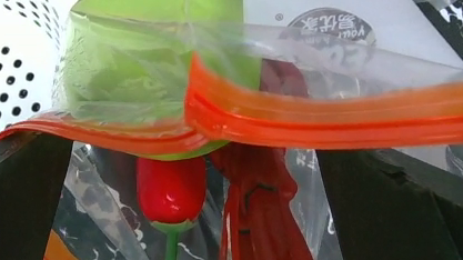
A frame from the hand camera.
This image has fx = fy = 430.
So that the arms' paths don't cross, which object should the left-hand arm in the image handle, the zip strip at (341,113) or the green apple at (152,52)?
the green apple

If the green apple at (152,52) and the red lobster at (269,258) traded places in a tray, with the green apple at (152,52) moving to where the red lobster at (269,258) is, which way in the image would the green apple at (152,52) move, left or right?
right

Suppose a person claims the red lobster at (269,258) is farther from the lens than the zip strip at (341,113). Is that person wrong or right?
right

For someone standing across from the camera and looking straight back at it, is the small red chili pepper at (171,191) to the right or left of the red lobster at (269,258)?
right

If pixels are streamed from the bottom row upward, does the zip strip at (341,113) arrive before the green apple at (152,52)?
yes

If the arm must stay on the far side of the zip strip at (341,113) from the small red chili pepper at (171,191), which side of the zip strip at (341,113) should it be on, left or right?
right

